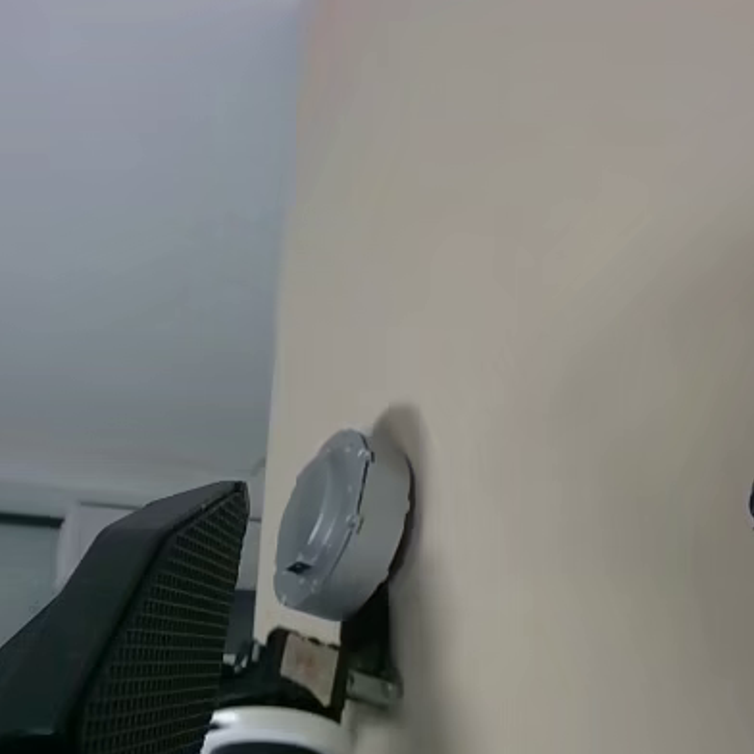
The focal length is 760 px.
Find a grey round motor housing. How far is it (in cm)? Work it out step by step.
Position in the image: (345, 518)
Edges: (313, 614), (373, 434)
Apparent size = sqrt((373 - 313)^2 + (614 - 434)^2) = 190 px
Real size: about 9.2 cm
Depth = focal length * real size / apparent size = 760 * 9.2 / 190 = 36.8 cm
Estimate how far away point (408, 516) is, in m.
0.37
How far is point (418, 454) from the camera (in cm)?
36.4
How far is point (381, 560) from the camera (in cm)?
35.5
